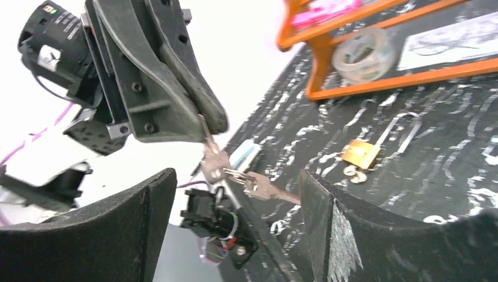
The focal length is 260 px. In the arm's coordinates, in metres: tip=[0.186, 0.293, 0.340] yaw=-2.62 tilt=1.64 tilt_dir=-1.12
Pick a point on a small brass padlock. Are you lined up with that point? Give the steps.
Small brass padlock: at (360, 154)
Where the gripper would land if lowered vertically: below the image
Gap right in the image ~ 0.003 m
Gap up in the image ~ 0.213 m
Image right, in the arm's axes = (cos(yaw), sin(yaw)) = (cos(-2.62), sin(-2.62)) = (-0.867, -0.498)
Image up, in the arm's axes = (-sin(yaw), cos(yaw)) = (0.498, -0.867)
Move = gap right * image right + gap up * image up = 0.003 * (-0.867, -0.498) + 0.213 * (0.498, -0.867) = (0.103, -0.186) m
Goal = tip + move = (0.186, 0.293) + (0.103, -0.186) = (0.289, 0.107) m
Length of the move = sqrt(0.103**2 + (-0.186)**2) = 0.213 m
Lined up (within 0.02 m)? 0.213 >= 0.02, so no
